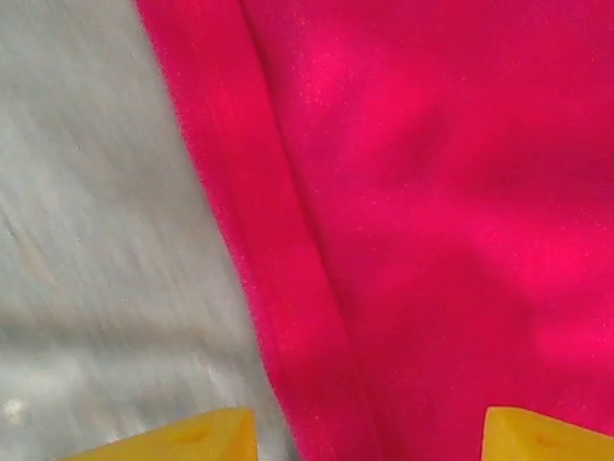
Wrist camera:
Looking at this photo, what's the depth of pixel (506,130) in m? A rough figure will do. Just the number.
0.23
I'm wondering how far pixel (424,82) is from the stitched hem seen at (251,205). (Unit: m) A rough figure will do. Just the number.
0.08
Let me know the depth of the stitched hem seen at (251,205). (Unit: m) A rough figure will do. Just the number.
0.22
Camera-to-pixel (98,140) range in m? A rough figure will do. Just the number.
0.20
Verify: pixel (326,130) has smaller depth from the camera than pixel (210,426). Answer yes or no.
no
Less than 0.1 metres from the camera: is that where pixel (424,82) is? Answer yes or no.
no
Compute the depth of pixel (57,350) in camera coordinates. (Unit: m) A rough figure will do. Just the number.
0.21
Pixel (125,84) is how far from the camera in m? A rough figure will do. Just the number.
0.20
